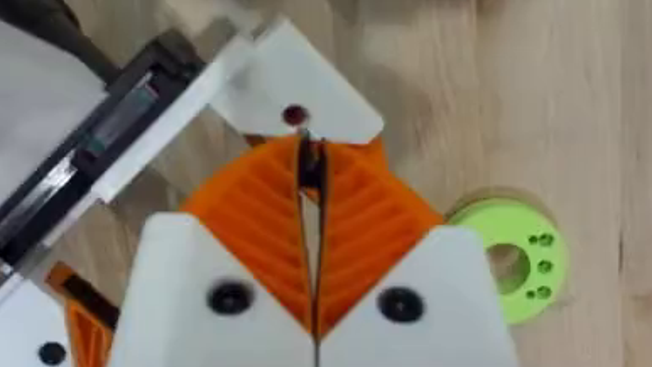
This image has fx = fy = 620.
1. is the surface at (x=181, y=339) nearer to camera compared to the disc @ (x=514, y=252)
Yes.
